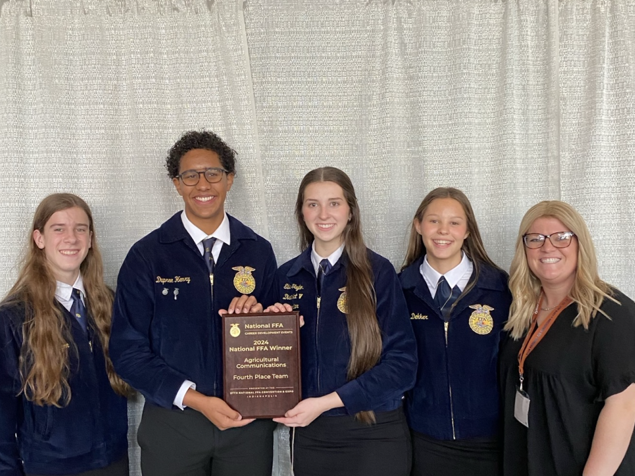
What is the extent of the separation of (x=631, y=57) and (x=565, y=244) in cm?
126

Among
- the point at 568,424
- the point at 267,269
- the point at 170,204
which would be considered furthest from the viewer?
the point at 170,204

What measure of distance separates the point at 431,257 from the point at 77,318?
4.94 ft

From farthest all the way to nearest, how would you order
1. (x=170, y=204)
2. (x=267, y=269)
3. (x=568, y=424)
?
(x=170, y=204), (x=267, y=269), (x=568, y=424)

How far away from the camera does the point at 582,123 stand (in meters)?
2.68

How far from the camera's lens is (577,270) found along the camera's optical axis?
1981mm

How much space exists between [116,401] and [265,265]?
0.86 meters

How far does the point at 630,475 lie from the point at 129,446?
7.16 feet

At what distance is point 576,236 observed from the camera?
2.00 meters

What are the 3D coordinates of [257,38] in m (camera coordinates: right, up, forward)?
(-0.30, 0.97, 2.63)

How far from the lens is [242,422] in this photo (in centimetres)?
197

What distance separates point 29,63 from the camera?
2.67 meters

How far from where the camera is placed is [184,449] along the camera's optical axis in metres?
2.07

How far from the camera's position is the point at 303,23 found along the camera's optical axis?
2.64 m

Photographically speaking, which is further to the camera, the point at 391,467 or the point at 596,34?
the point at 596,34

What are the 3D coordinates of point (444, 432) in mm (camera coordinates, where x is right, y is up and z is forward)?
(488, -748, 2071)

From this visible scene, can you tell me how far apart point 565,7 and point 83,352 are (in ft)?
9.01

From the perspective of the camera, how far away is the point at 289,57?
2.64 metres

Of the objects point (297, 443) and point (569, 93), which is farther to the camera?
point (569, 93)

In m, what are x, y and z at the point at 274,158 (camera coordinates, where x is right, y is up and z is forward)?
(-0.21, 0.39, 2.66)

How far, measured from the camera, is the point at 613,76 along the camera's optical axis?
2.65 m

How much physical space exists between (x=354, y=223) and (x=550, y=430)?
1.04 m

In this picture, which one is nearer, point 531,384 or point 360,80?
point 531,384
